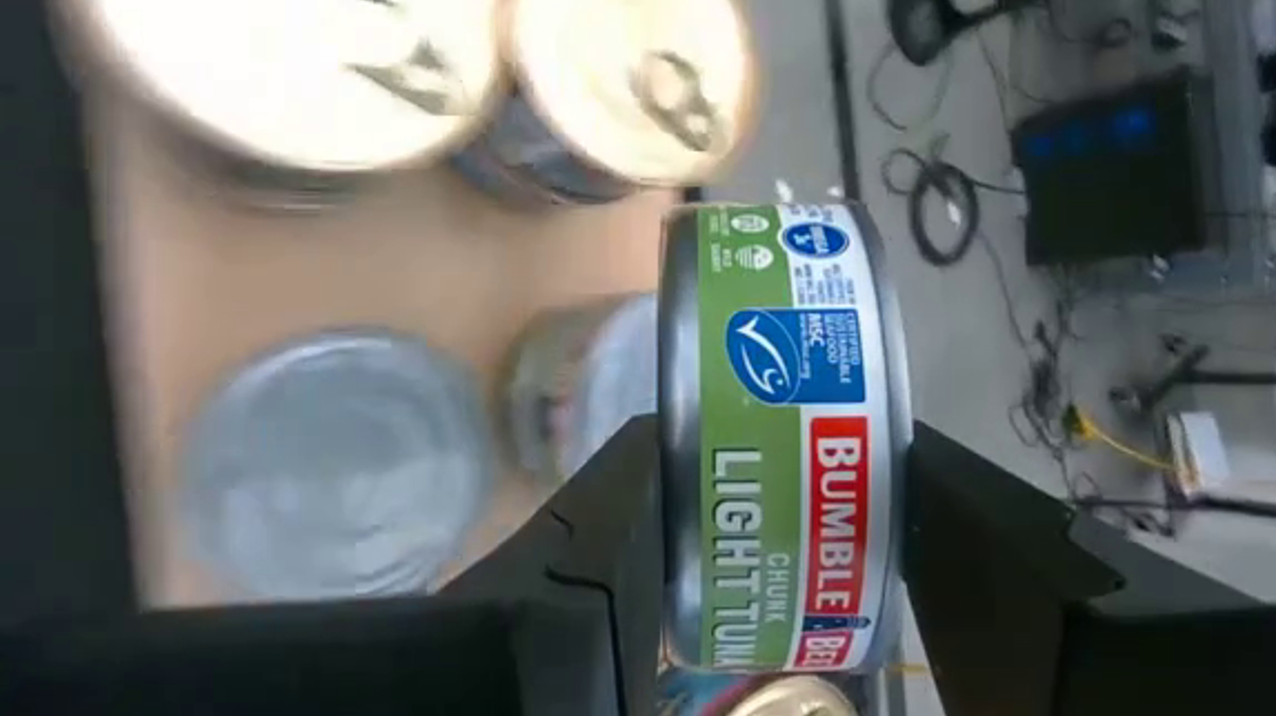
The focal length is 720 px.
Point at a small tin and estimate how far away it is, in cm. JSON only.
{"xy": [783, 372], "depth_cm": 9.7}
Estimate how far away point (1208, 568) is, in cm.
294.7
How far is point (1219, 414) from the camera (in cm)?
282.3
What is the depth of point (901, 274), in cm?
182.9
